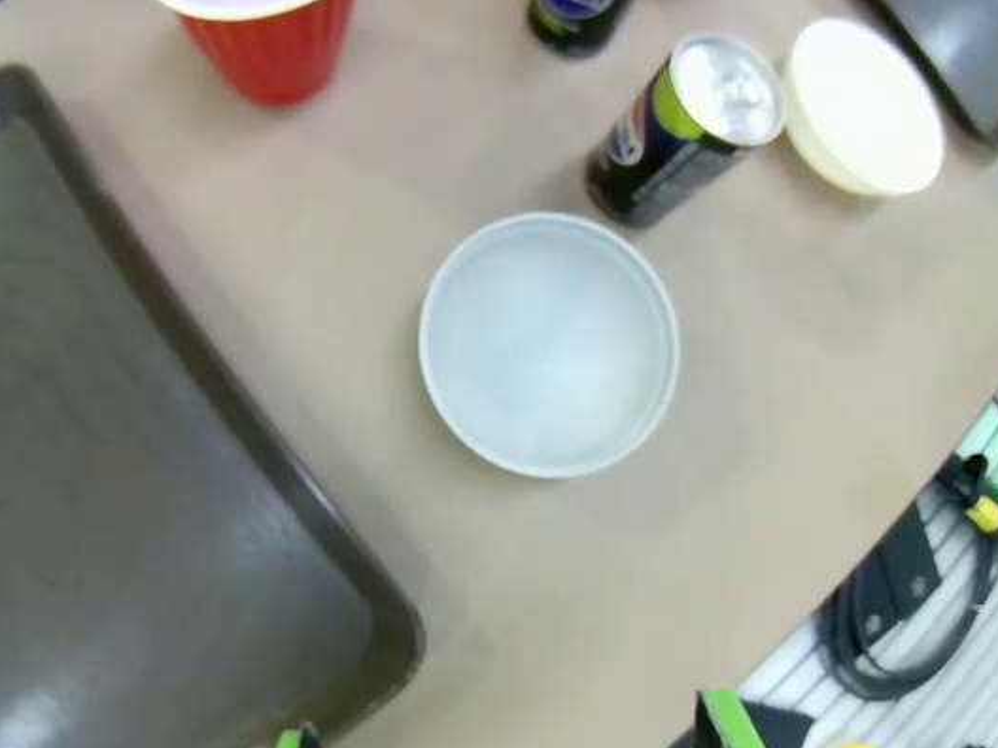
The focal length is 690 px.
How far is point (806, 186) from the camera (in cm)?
33.4
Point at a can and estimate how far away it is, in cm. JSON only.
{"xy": [711, 104], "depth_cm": 19.8}
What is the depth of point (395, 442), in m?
0.309
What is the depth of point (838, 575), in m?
0.350
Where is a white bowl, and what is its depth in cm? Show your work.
Pixel: (547, 322)
Edges: (550, 214), (550, 476)
Size in pixels = 476 - 214 = 262 px
Physical size ≈ 11.6 cm
Depth = focal length * physical size / size in pixels = 690 * 11.6 / 262 = 30.5 cm
